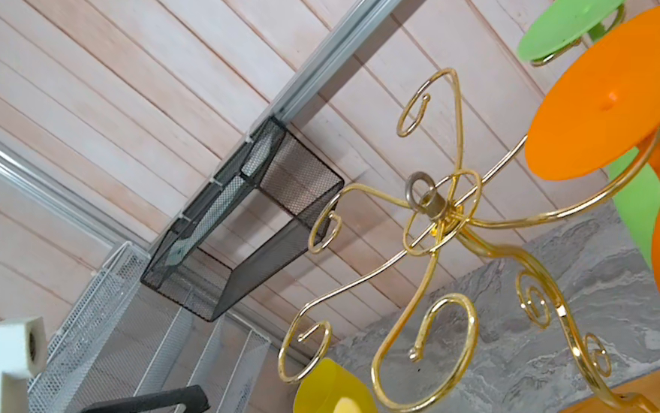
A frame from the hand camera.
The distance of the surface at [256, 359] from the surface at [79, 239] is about 37.6 cm.
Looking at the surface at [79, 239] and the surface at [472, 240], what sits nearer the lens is the surface at [472, 240].
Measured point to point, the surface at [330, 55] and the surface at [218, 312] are 43.4 cm apart.
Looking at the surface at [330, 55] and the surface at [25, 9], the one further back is the surface at [25, 9].
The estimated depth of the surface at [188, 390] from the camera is 35.9 cm.
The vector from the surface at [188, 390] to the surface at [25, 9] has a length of 61.3 cm.
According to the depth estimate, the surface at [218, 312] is 83.3 cm from the camera.
